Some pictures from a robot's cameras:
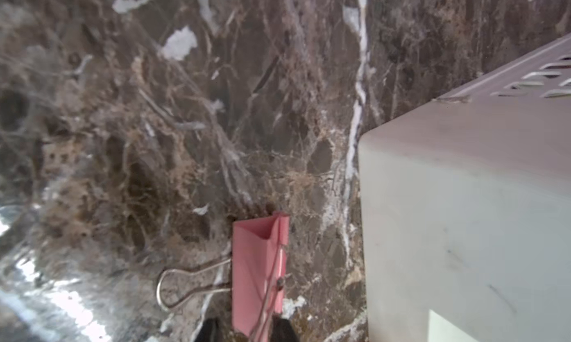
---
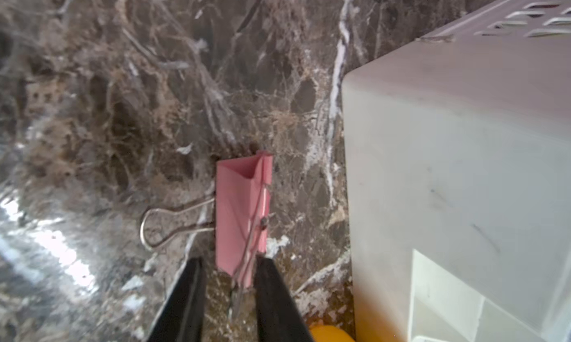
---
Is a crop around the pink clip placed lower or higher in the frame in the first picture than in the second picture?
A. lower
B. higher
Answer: A.
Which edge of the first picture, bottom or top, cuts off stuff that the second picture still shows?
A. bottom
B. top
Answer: A.
